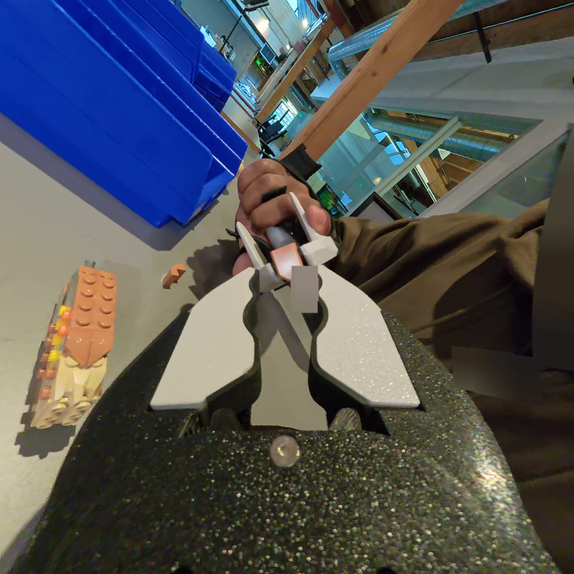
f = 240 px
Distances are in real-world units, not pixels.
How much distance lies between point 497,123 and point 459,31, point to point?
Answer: 1.81m
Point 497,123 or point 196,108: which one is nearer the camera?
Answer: Point 196,108.
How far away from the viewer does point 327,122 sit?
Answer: Its depth is about 1.51m.
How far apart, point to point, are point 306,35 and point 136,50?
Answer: About 6.67m apart.
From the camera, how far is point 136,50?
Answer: It's roughly 0.32m from the lens.
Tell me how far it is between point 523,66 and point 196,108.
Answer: Approximately 3.44m.
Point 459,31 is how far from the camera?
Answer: 2.93m, roughly.
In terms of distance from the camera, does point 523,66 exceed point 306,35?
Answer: nope
